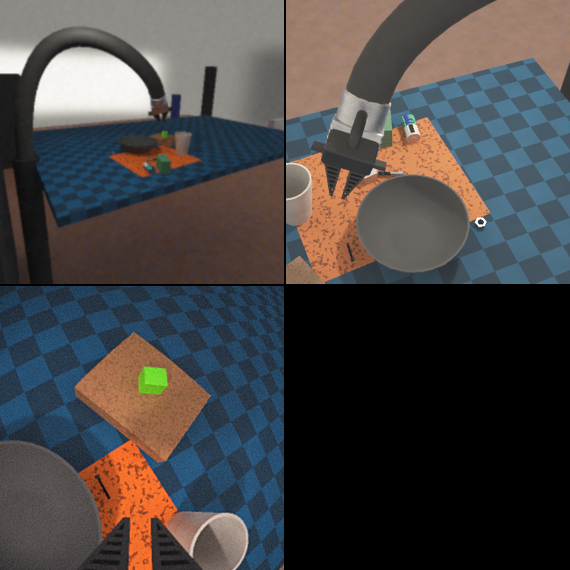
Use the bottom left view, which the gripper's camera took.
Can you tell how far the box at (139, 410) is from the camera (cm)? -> 22.9cm
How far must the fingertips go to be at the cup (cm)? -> 15.2cm
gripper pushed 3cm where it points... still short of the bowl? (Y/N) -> Y
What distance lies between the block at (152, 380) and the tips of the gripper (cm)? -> 14.7cm
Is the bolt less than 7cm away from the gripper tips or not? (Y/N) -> N
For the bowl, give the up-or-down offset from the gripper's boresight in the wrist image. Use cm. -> down: 7.1cm
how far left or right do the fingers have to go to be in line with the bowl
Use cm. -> left: 13.8cm
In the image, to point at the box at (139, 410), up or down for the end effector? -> up
